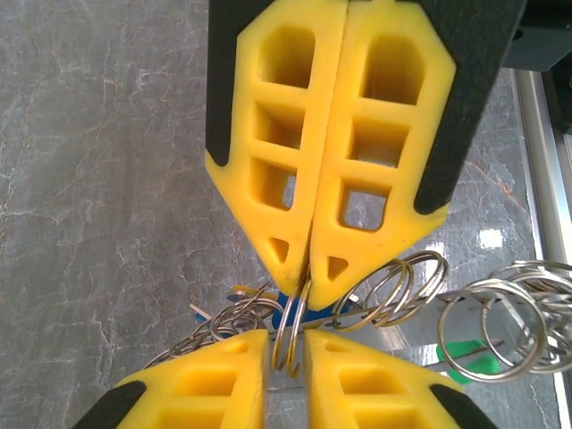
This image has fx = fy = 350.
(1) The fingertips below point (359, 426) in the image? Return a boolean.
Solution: False
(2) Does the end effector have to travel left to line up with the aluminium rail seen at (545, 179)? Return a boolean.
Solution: False
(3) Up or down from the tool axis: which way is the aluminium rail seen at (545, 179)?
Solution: down
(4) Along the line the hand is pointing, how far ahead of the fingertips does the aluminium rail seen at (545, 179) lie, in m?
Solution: 0.195
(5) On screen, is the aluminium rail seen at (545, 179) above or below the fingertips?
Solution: Above
